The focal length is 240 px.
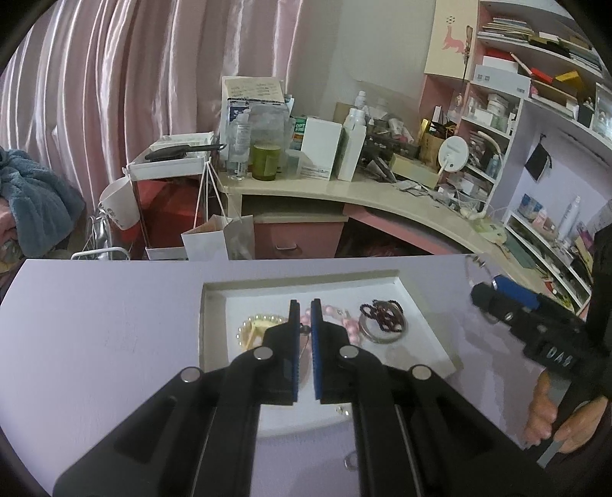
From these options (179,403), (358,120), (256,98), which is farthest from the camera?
(358,120)

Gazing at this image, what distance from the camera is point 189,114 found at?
0.681 meters

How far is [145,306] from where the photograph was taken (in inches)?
9.96

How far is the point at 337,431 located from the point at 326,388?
180mm

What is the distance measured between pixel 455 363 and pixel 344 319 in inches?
6.89

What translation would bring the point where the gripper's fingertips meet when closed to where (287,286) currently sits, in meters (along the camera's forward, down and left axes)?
(0.183, 0.015, 0.023)

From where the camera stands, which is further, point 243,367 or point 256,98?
point 256,98

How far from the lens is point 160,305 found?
0.854 ft

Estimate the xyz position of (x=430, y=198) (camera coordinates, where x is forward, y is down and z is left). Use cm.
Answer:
(82.8, -20.3, -50.1)

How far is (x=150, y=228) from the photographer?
54.8cm

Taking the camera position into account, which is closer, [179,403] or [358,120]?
[179,403]

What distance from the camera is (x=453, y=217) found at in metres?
0.729

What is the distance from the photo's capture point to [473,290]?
0.140 metres

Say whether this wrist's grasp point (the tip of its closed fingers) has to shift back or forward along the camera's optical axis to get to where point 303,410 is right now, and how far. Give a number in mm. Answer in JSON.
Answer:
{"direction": "forward", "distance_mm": 65}

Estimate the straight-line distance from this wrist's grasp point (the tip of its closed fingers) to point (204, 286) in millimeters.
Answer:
188

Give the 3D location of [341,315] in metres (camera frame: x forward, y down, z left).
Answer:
(0.295, 0.086, -0.047)

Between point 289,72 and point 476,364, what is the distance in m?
0.979

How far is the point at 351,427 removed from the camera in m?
0.185

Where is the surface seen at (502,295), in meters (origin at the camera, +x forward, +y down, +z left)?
(0.121, 0.033, -0.141)

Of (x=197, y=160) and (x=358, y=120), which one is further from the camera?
(x=358, y=120)

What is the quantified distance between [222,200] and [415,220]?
57.3 centimetres

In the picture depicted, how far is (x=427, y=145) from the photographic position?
932 millimetres

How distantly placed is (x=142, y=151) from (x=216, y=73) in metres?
0.418

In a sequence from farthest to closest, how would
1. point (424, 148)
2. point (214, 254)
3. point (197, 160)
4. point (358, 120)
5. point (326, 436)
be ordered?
point (424, 148) → point (358, 120) → point (214, 254) → point (197, 160) → point (326, 436)

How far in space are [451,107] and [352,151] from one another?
866 millimetres

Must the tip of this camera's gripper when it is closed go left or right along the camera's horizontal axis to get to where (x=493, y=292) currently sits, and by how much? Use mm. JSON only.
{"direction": "right", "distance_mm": 136}

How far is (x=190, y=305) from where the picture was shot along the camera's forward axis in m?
0.274
